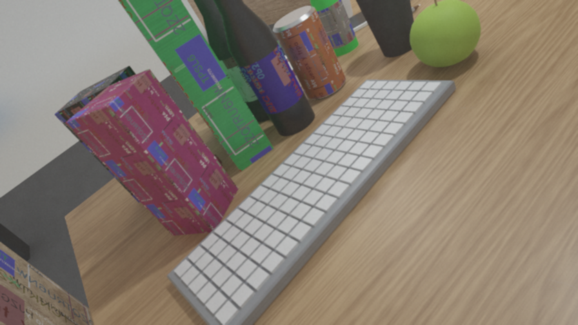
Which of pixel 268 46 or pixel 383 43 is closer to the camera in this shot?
pixel 268 46

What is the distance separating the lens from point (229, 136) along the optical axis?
0.50 meters

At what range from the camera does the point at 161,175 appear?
15.76 inches

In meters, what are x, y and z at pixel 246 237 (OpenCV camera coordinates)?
(-0.042, 0.075, 0.384)

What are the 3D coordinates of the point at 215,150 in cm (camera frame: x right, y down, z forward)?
(-11.8, -1.9, 61.9)

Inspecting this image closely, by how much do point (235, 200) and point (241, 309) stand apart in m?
0.18

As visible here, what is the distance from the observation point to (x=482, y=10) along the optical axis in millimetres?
557

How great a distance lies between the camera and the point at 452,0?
453mm

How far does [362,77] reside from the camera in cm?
57.4

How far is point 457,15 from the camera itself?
434 mm

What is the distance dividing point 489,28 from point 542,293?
39.3 cm

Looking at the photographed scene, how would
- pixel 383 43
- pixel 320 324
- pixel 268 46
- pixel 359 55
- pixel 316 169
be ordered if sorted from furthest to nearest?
1. pixel 359 55
2. pixel 383 43
3. pixel 268 46
4. pixel 316 169
5. pixel 320 324

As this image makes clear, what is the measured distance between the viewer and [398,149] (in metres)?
0.39

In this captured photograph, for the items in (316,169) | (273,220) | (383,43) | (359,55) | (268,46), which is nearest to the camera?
(273,220)

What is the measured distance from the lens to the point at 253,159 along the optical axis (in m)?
0.53

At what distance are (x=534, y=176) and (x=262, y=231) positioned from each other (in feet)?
0.79

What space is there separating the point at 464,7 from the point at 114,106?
394 millimetres

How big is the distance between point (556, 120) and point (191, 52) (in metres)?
0.38

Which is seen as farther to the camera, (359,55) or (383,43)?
(359,55)

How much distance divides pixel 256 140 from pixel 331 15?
269mm

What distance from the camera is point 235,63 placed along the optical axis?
0.56 meters

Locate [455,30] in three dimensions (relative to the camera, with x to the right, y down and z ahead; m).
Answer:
(0.188, -0.149, 0.433)

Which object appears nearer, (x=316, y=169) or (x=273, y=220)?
(x=273, y=220)
